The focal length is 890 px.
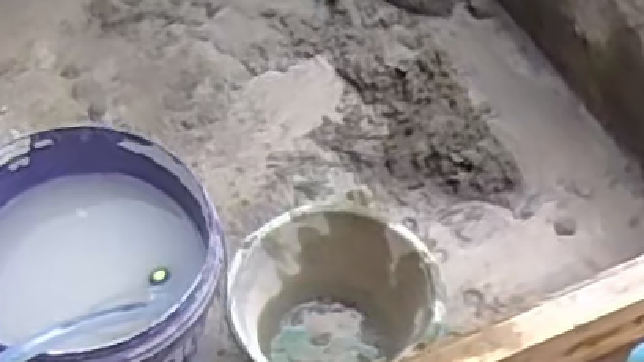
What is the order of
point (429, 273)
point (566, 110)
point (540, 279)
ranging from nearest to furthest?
point (429, 273) < point (540, 279) < point (566, 110)

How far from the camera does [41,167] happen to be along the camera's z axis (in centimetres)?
100.9

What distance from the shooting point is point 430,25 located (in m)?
1.59

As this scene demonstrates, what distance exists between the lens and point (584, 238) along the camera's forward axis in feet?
4.55

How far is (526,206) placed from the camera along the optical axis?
4.637ft

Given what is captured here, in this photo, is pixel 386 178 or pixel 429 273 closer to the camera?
pixel 429 273

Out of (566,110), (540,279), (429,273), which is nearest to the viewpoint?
(429,273)

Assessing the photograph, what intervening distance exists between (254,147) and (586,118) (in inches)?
21.33

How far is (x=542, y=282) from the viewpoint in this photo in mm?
1343

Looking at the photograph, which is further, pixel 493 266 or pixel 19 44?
pixel 19 44

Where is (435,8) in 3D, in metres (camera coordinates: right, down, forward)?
(0.198, -0.305, 1.612)

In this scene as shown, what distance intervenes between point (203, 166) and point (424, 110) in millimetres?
364

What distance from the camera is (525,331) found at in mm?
959

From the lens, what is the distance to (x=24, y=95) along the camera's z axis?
1467 millimetres

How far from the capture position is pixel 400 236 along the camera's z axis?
1.19m

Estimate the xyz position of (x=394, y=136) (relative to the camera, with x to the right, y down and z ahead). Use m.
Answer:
(0.114, -0.072, 1.449)

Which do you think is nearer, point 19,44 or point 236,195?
point 236,195

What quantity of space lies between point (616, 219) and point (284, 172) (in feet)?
1.68

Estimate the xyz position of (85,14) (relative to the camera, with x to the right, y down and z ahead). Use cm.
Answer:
(-42.1, -29.7, 155.2)

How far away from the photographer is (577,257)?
136.7 cm

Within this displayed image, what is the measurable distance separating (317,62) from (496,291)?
503mm

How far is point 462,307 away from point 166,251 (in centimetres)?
50.1

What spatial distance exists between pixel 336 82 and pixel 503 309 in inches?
18.53
